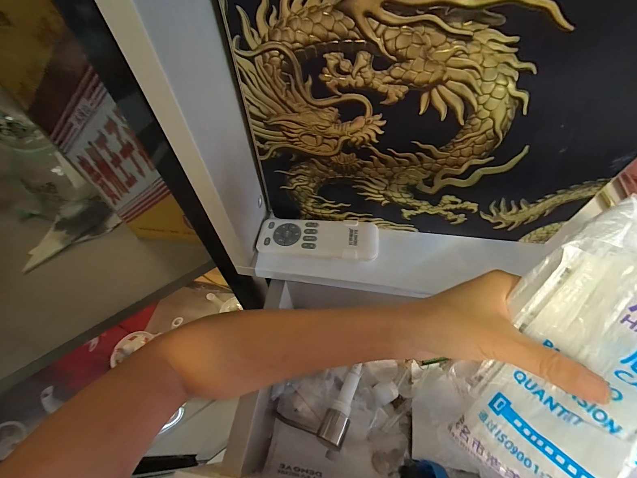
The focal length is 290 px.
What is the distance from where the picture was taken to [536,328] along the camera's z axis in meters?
0.20

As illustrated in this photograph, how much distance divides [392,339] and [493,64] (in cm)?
20.0

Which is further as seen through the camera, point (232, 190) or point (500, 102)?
point (232, 190)

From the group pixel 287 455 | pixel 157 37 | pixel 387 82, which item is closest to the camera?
pixel 157 37

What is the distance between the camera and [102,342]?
1.794 feet

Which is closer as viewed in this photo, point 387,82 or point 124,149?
point 387,82

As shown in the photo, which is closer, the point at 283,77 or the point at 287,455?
the point at 283,77

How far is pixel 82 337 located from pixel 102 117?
203 millimetres

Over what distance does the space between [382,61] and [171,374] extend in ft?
0.94

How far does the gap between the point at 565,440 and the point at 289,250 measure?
0.24m

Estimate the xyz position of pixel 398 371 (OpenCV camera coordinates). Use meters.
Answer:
(0.101, 0.168, 0.372)

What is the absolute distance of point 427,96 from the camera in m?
0.20

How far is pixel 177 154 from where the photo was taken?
19.1cm

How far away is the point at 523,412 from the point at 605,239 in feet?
0.39

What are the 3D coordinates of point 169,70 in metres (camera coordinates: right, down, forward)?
(-0.075, -0.085, 0.149)

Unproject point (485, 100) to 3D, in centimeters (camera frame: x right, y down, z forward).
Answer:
(11.4, -9.5, 20.2)

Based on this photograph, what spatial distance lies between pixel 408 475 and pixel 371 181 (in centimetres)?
30.3

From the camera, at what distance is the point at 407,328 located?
22.0 centimetres

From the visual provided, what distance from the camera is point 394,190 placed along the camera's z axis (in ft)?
0.91

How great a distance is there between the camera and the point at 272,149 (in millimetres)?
266

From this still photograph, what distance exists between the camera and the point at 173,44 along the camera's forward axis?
0.15 m

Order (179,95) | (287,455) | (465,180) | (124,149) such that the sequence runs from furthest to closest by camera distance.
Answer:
(287,455) > (465,180) > (124,149) > (179,95)

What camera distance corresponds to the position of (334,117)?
9.01 inches
